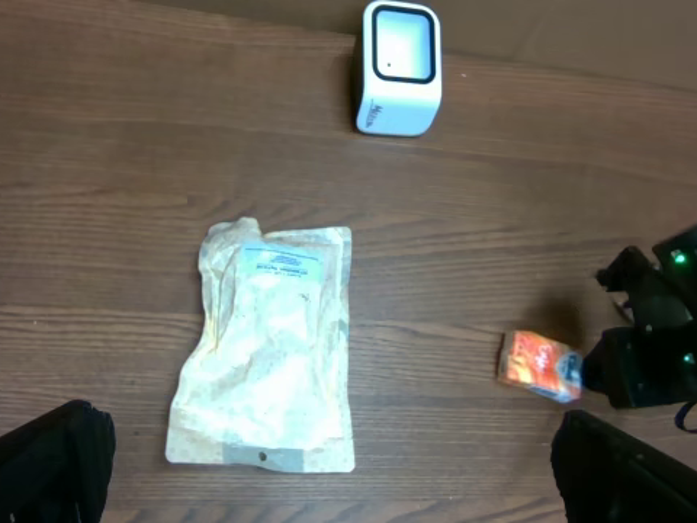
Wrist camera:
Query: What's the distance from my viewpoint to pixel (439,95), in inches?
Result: ~20.4 in.
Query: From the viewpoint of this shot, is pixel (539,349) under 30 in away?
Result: Yes.
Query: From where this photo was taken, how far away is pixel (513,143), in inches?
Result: ~23.7 in.
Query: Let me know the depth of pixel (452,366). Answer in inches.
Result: ~18.7 in.
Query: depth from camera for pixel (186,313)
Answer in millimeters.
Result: ~429 mm.
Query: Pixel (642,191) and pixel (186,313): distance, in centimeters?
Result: ~58.4 cm.
